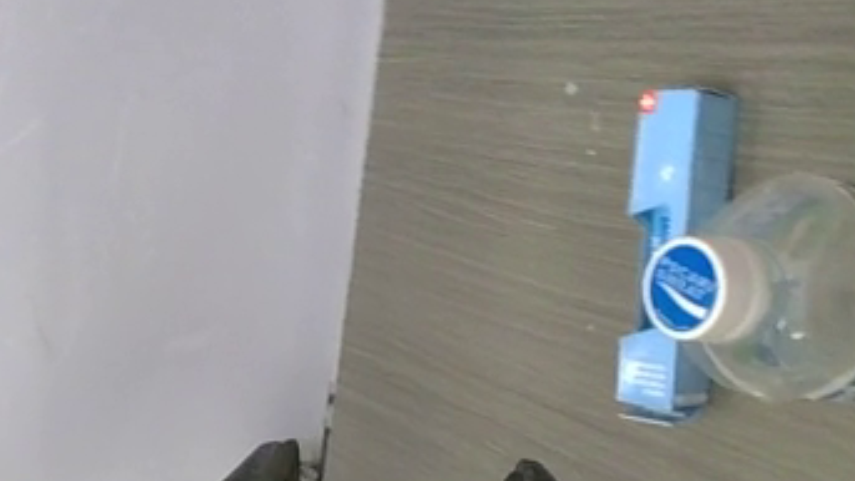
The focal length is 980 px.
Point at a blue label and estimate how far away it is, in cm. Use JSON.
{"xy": [681, 282], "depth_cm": 27.4}
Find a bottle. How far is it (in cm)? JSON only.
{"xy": [826, 290], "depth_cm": 27.5}
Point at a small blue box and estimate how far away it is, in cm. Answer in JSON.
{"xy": [681, 170], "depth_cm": 47.9}
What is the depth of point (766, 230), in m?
0.281
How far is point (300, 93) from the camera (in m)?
0.801
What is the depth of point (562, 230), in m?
0.591
